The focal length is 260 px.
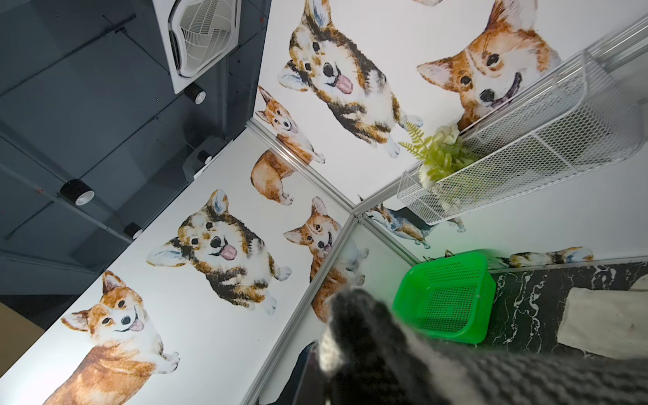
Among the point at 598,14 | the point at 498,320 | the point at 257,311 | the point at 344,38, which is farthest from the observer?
the point at 257,311

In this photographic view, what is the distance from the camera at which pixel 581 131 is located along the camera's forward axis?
0.341 meters

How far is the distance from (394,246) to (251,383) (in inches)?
27.24

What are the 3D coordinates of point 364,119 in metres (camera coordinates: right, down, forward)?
(0.112, -0.212, 0.724)

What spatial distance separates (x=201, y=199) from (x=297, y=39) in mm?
556

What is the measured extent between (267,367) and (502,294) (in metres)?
0.738

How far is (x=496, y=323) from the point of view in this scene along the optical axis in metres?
0.706

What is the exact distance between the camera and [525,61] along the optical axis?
1.422 ft

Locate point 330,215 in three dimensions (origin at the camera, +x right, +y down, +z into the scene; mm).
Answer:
(26, 50, 1049)

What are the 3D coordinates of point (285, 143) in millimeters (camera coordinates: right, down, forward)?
(-146, -211, 1020)

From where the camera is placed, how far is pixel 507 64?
1.479 feet

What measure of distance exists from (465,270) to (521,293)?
0.576 ft

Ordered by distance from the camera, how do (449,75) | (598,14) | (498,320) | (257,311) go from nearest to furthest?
(598,14) < (449,75) < (498,320) < (257,311)

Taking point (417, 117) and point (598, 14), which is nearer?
point (598, 14)

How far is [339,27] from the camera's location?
57.6 centimetres

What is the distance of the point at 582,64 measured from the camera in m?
0.346

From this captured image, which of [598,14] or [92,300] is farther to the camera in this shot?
[92,300]

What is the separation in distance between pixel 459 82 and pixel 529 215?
366 mm

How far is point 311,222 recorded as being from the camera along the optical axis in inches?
39.81

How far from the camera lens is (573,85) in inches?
15.42

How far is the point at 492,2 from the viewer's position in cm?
40.6

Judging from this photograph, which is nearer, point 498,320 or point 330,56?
point 330,56

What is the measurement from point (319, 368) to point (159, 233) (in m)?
0.902
